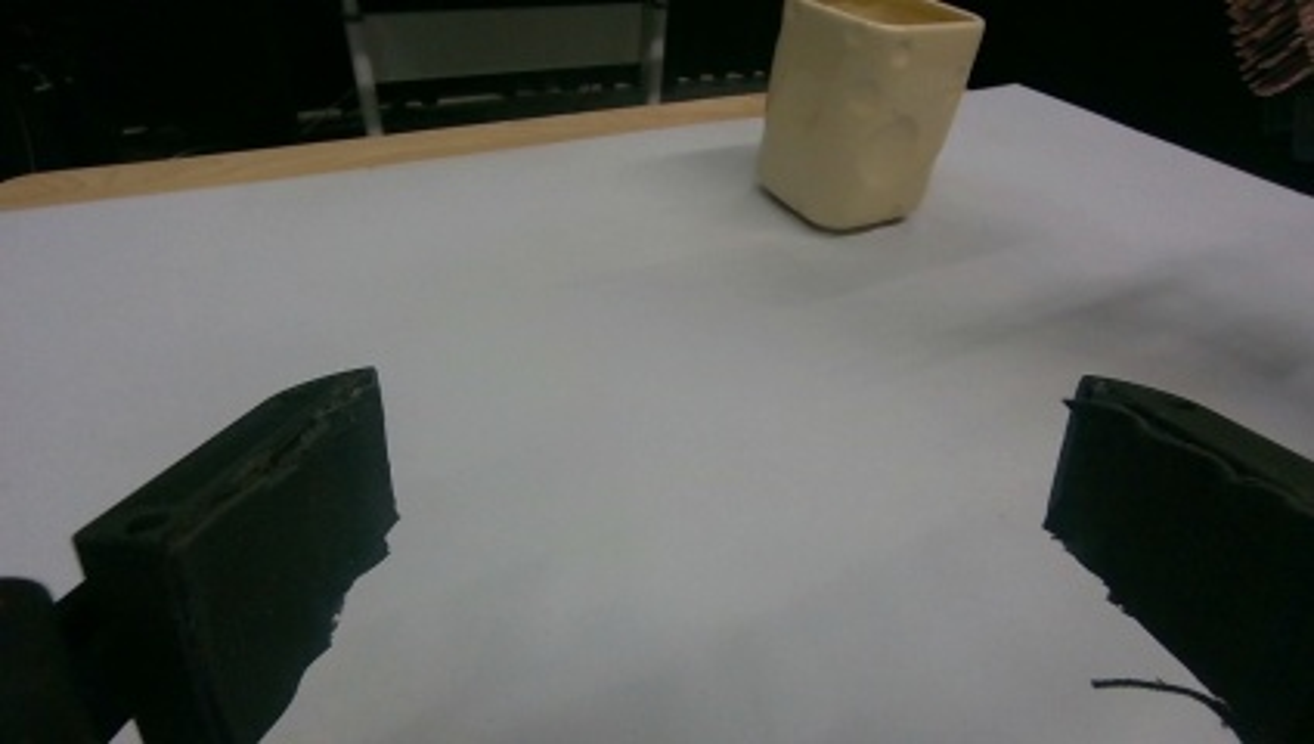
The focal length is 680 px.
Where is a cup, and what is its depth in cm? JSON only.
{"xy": [866, 106], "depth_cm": 33.2}
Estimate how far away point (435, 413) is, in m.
0.253
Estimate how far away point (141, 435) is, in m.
0.233
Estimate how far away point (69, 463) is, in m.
0.222
